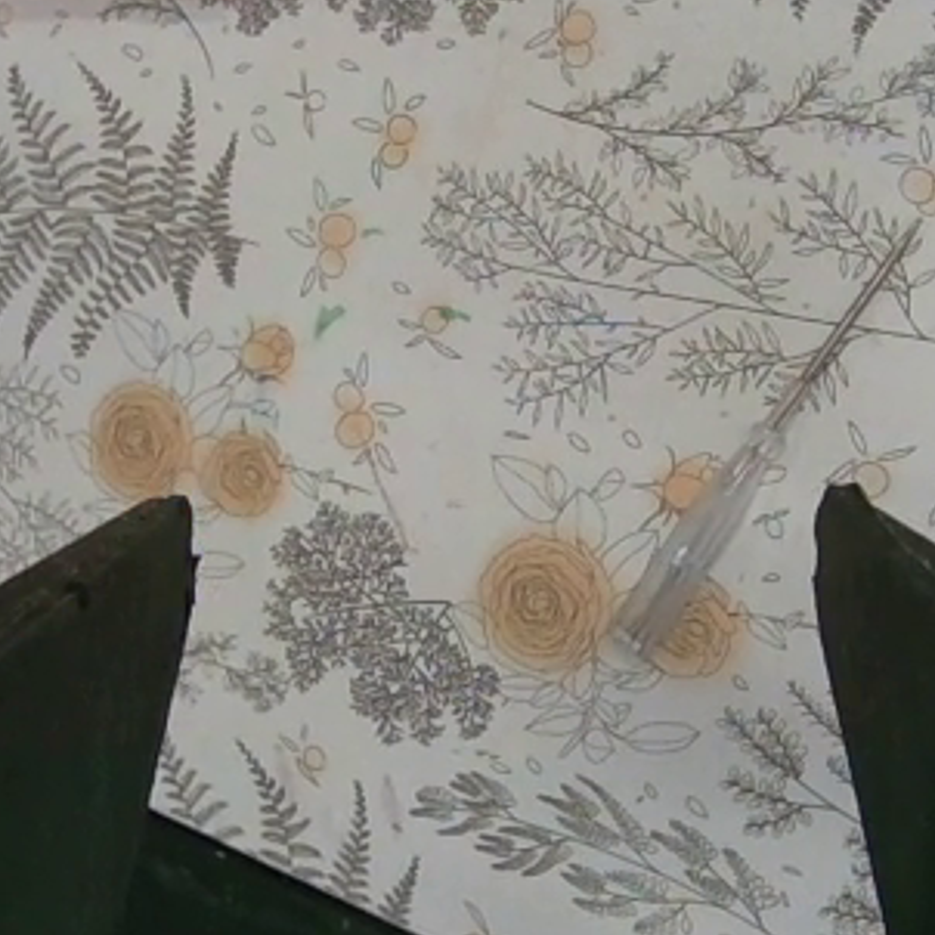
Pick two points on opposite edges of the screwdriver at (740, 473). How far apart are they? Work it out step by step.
True size: about 12.0 cm
Opposite edges: (630, 645), (870, 273)
Apparent size = sqrt((870 - 630)^2 + (645 - 273)^2) = 443 px
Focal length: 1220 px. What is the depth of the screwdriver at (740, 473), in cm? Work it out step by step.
Depth = focal length * true size / apparent size = 1220 * 12.0 / 443 = 33.0 cm
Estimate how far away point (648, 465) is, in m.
0.337
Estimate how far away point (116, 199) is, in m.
0.402
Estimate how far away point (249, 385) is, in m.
0.383
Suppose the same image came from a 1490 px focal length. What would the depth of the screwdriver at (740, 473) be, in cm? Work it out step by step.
Depth = focal length * true size / apparent size = 1490 * 12.0 / 443 = 40.4 cm
